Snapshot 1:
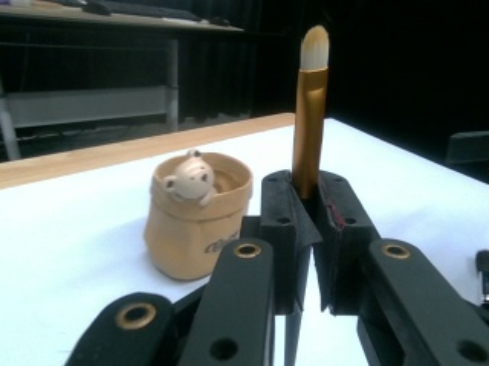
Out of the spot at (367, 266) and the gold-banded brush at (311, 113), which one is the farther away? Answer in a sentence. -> Of the spot at (367, 266) and the gold-banded brush at (311, 113), the one with the larger depth is the gold-banded brush at (311, 113).
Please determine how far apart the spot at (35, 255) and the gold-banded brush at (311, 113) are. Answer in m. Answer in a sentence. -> From the spot at (35, 255) to the gold-banded brush at (311, 113) it is 0.268 metres.
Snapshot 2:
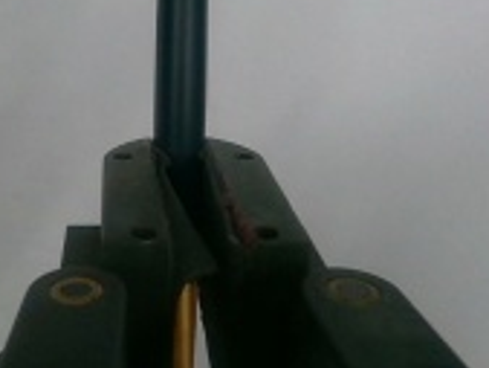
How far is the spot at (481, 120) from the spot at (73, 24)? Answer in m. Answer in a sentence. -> The distance from the spot at (481, 120) to the spot at (73, 24) is 0.115 metres.
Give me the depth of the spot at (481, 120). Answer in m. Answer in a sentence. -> The estimated depth of the spot at (481, 120) from the camera is 0.189 metres.
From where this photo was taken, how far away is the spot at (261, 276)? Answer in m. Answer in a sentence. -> From the look of it, the spot at (261, 276) is 0.072 metres from the camera.
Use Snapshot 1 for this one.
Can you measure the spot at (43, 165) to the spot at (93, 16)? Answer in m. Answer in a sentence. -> As the crow flies, the spot at (43, 165) to the spot at (93, 16) is 0.867 metres.
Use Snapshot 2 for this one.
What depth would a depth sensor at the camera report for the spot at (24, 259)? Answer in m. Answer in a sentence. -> The estimated depth of the spot at (24, 259) from the camera is 0.167 metres.
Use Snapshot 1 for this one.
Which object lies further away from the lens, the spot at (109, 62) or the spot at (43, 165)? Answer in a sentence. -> Of the spot at (109, 62) and the spot at (43, 165), the one farther from the camera is the spot at (109, 62).
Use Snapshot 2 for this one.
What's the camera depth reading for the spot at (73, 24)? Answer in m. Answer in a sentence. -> The picture puts the spot at (73, 24) at a depth of 0.159 metres.
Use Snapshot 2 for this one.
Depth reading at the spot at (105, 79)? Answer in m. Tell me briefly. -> The spot at (105, 79) sits 0.163 metres from the camera.
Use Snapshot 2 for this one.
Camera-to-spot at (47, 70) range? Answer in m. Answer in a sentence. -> Looking through the camera, the spot at (47, 70) is about 0.159 metres away.
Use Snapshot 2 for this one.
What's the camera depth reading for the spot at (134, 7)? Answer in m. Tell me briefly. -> The spot at (134, 7) is at a depth of 0.162 metres.
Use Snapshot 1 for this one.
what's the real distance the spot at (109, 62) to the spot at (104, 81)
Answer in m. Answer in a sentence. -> The spot at (109, 62) and the spot at (104, 81) sit about 0.096 metres from each other.
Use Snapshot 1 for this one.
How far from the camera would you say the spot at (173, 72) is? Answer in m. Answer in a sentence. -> Relative to the camera, the spot at (173, 72) sits at a depth of 1.729 metres.
